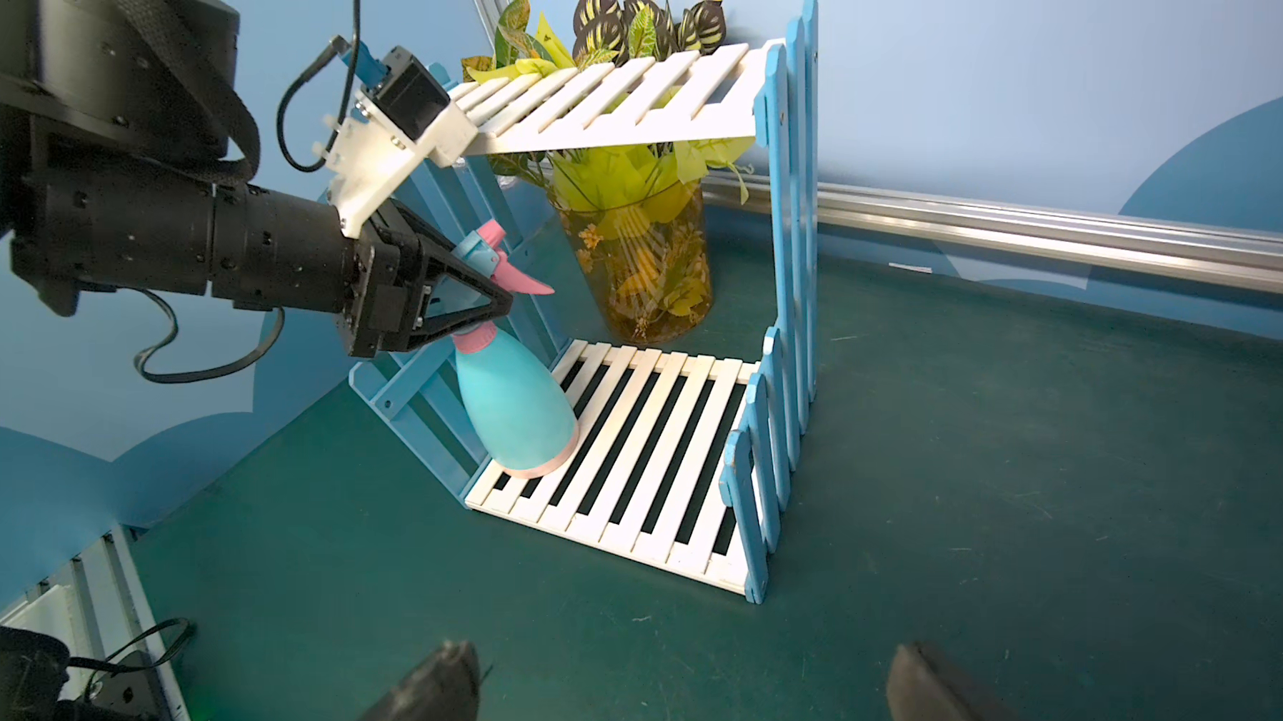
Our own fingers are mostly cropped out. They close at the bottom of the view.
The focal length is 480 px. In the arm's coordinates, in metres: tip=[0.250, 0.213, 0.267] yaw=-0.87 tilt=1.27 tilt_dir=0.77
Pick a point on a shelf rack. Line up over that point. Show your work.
Shelf rack: at (786, 221)
Spot straight below the gripper: below the picture
Offset right in the picture ≈ 0.057 m
Offset up in the picture ≈ 0.226 m
Picture right, in the arm's axes = (cos(yaw), sin(yaw)) = (cos(-0.87), sin(-0.87)) = (0.645, -0.764)
Picture up, in the arm's axes = (-sin(yaw), cos(yaw)) = (0.764, 0.645)
Move = offset right * picture right + offset up * picture up = 0.057 * (0.645, -0.764) + 0.226 * (0.764, 0.645) = (0.209, 0.102) m
Target = tip + move = (0.250, 0.213) + (0.209, 0.102) = (0.459, 0.315) m
Distance to move = sqrt(0.209^2 + 0.102^2) = 0.233 m
Lined up before the move (within 0.02 m)? 0.233 >= 0.02, so no
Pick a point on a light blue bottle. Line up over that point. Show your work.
Light blue bottle: at (513, 405)
Spot straight below the gripper: below the picture
Offset right in the picture ≈ -0.171 m
Offset up in the picture ≈ 0.263 m
Picture right, in the arm's axes = (cos(yaw), sin(yaw)) = (cos(-0.87), sin(-0.87)) = (0.645, -0.764)
Picture up, in the arm's axes = (-sin(yaw), cos(yaw)) = (0.764, 0.645)
Move = offset right * picture right + offset up * picture up = -0.171 * (0.645, -0.764) + 0.263 * (0.764, 0.645) = (0.091, 0.300) m
Target = tip + move = (0.250, 0.213) + (0.091, 0.300) = (0.341, 0.513) m
Distance to move = sqrt(0.091^2 + 0.300^2) = 0.313 m
Lined up before the move (within 0.02 m)? 0.313 >= 0.02, so no
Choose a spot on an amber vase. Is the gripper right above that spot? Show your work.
Amber vase: at (646, 257)
Spot straight below the gripper: below the picture
Offset right in the picture ≈ -0.056 m
Offset up in the picture ≈ 0.419 m
Picture right, in the arm's axes = (cos(yaw), sin(yaw)) = (cos(-0.87), sin(-0.87)) = (0.645, -0.764)
Picture up, in the arm's axes = (-sin(yaw), cos(yaw)) = (0.764, 0.645)
Move = offset right * picture right + offset up * picture up = -0.056 * (0.645, -0.764) + 0.419 * (0.764, 0.645) = (0.284, 0.313) m
Target = tip + move = (0.250, 0.213) + (0.284, 0.313) = (0.534, 0.526) m
Distance to move = sqrt(0.284^2 + 0.313^2) = 0.423 m
Lined up (within 0.02 m)? 0.423 >= 0.02, so no
